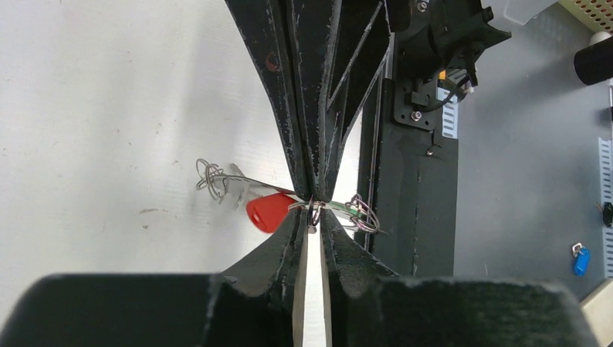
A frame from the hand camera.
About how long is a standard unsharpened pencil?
About 19 cm

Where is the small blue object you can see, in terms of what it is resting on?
The small blue object is on the grey floor, off to the right of the table.

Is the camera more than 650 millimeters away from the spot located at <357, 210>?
No

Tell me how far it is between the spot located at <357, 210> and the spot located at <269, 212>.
111 millimeters

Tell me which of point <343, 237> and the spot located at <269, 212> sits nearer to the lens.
Point <343, 237>

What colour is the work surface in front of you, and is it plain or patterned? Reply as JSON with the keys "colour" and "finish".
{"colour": "white", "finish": "plain"}

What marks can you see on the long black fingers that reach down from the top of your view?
The black fingers have light scuffs and scratches along their edges.

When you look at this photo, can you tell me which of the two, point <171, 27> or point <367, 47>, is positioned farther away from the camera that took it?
Point <171, 27>

